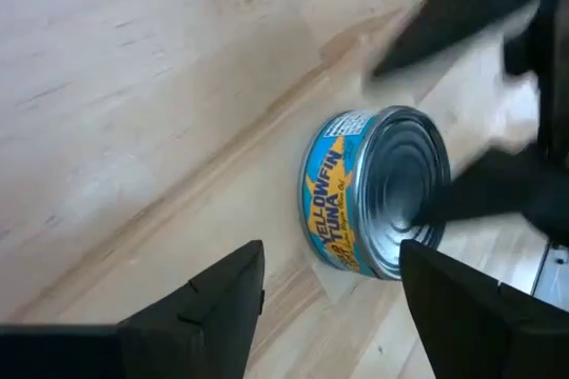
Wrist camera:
how wide the tuna can is? Report lengths in cm. Tell me briefly.
Something like 5.7 centimeters.
